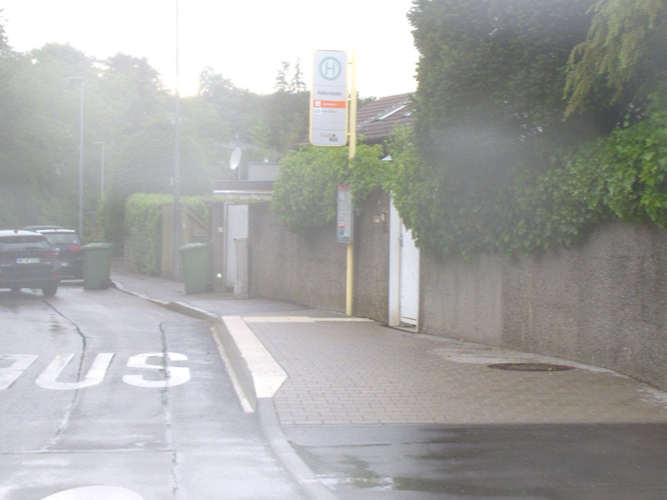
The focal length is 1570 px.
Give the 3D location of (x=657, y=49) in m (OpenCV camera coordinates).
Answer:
(2.43, -1.50, 11.79)

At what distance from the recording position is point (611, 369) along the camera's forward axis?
1374cm

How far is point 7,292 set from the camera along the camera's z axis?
108 ft

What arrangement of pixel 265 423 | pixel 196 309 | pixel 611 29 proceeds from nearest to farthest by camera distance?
pixel 265 423
pixel 611 29
pixel 196 309

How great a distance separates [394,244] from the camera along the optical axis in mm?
20562

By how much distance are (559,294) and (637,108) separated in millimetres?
2018

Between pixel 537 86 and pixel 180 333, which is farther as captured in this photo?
pixel 180 333

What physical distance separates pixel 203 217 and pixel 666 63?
26.6m

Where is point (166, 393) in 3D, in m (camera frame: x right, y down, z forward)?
(-1.43, 1.22, 13.39)

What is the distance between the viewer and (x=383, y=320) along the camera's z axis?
20.6 meters

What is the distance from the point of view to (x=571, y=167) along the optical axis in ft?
47.0

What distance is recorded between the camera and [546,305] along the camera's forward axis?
604 inches

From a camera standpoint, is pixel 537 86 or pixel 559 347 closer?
pixel 537 86

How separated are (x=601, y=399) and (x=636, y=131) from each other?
12.6 ft

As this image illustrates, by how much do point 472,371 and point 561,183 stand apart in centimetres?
197

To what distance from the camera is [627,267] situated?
13.5 m

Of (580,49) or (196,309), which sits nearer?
(580,49)

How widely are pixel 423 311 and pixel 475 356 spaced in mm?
4718

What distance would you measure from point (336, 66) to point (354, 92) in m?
0.43

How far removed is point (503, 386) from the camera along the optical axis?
1257cm

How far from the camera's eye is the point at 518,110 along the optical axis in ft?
47.5

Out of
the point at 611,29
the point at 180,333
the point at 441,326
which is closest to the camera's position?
the point at 611,29

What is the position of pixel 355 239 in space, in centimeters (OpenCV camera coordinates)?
(30, -14, 2185)
